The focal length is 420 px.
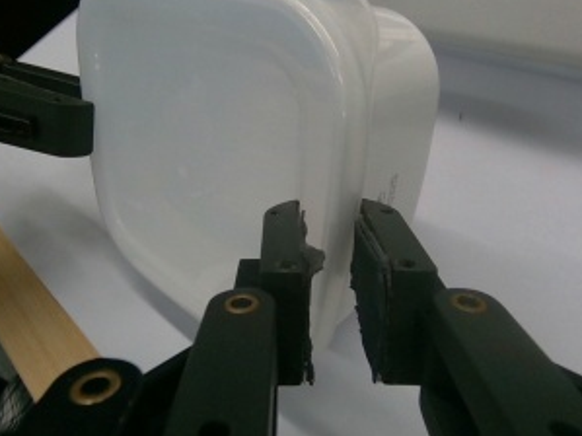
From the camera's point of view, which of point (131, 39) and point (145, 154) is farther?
point (145, 154)

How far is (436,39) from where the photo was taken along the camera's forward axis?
0.23 m

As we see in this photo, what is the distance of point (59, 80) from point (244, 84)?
0.10m

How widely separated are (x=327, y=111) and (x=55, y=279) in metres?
0.22

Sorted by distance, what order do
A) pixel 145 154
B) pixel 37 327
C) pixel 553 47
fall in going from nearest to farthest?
1. pixel 145 154
2. pixel 553 47
3. pixel 37 327

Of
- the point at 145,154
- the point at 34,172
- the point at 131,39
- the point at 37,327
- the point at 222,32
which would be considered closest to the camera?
the point at 222,32

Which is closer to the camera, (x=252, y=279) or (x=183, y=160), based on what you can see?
(x=252, y=279)

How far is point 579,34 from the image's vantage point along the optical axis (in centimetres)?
19.6

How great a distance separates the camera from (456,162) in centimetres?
20.0

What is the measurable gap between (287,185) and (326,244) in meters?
0.02

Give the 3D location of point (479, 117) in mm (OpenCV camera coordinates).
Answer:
(94, -50, 208)

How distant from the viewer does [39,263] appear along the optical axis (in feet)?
0.84

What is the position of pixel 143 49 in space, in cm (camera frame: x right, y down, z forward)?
(-5.1, -5.8, 14.4)

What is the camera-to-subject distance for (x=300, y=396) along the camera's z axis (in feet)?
0.56

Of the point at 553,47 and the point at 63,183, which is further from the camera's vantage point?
the point at 63,183

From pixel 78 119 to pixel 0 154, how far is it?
0.23 meters

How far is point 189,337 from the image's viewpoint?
0.20 metres

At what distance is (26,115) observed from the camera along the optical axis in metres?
0.15

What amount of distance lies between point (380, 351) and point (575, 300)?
0.12m

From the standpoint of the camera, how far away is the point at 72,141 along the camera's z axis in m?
0.16

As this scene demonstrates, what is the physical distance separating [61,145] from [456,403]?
0.16 metres

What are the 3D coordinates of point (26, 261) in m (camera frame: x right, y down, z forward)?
(-0.164, 0.027, 0.261)

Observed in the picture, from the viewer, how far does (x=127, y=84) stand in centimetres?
15.8
